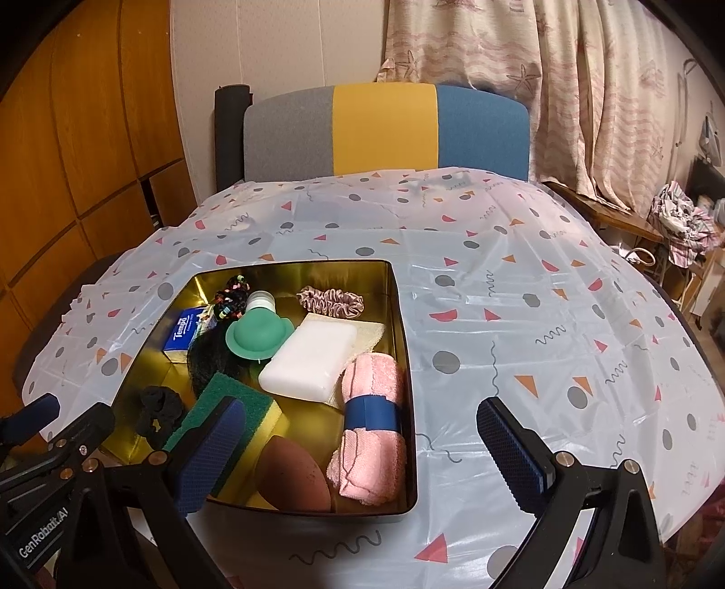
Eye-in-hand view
Relative to the camera, is pixel <163, 207> farther off than pixel <377, 393>? Answer yes or no.
Yes

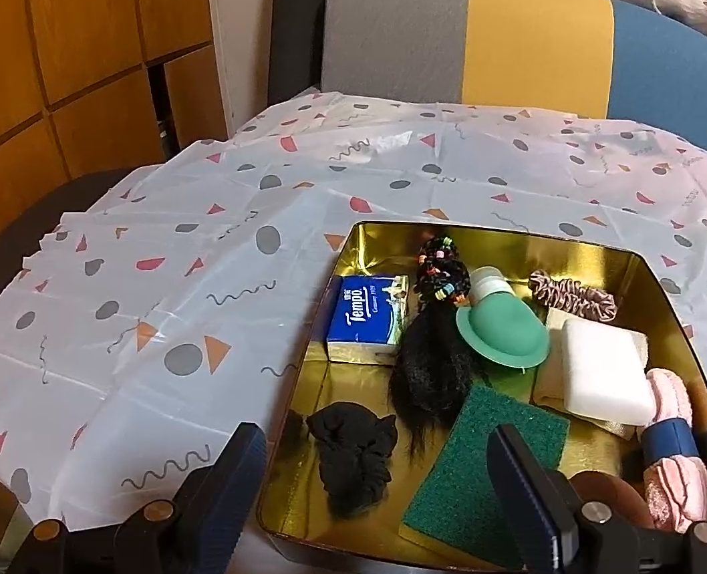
Relative to the camera, is pixel <508, 405> farther off than pixel <650, 318>? Answer yes or no.
No

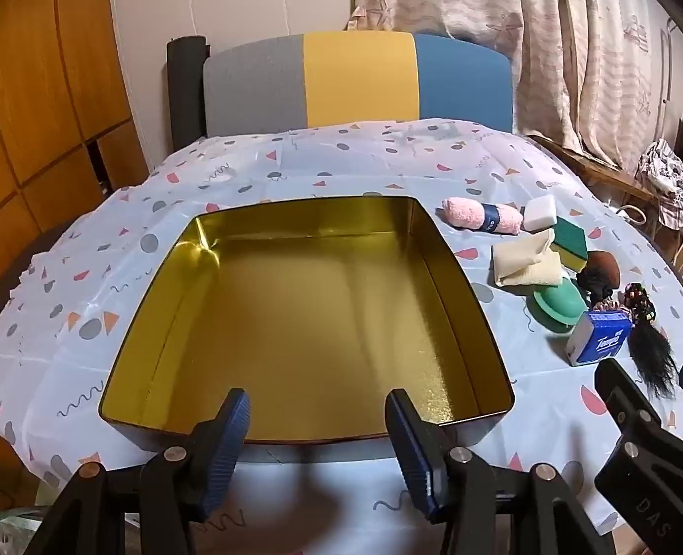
Relative to the camera, is pixel <113, 428> farther off than pixel <273, 512>? Answer yes or no.
Yes

